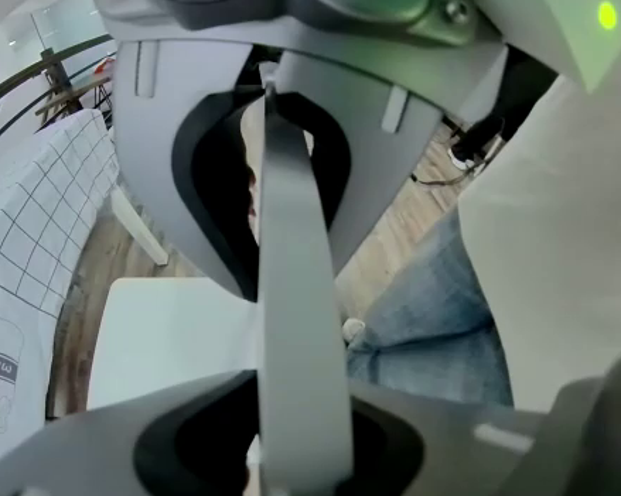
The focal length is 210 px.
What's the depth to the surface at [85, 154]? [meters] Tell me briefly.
The range from the camera to the surface at [85, 154] is 0.338 meters.
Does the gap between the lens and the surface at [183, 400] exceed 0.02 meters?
Yes
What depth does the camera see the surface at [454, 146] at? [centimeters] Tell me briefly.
The camera is separated from the surface at [454, 146] by 180.7 centimeters.
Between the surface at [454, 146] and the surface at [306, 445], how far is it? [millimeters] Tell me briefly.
Taking depth into account, the surface at [306, 445] and the surface at [454, 146] are 2460 millimeters apart.
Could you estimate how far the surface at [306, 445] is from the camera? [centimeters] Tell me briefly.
The surface at [306, 445] is at a depth of 4.0 centimeters.
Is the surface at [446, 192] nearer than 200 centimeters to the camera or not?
Yes
